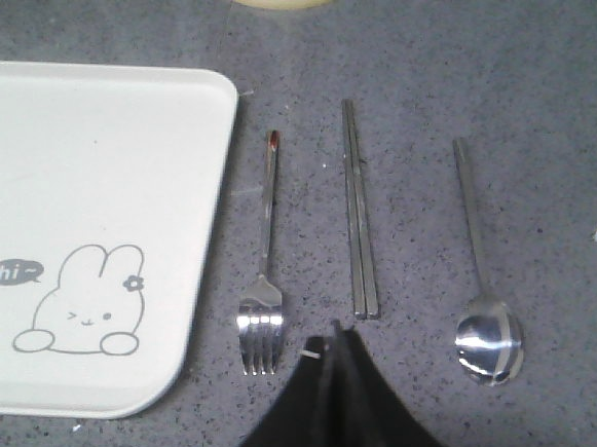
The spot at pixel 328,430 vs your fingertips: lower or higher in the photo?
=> lower
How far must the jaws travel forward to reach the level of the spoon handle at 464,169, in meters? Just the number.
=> 0.252
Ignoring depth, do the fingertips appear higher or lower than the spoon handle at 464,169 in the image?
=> lower
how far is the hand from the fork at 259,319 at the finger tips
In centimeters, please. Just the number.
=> 17.7
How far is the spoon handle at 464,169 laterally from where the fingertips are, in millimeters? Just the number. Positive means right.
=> +93
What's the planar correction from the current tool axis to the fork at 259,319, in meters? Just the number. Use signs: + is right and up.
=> -0.042, -0.075
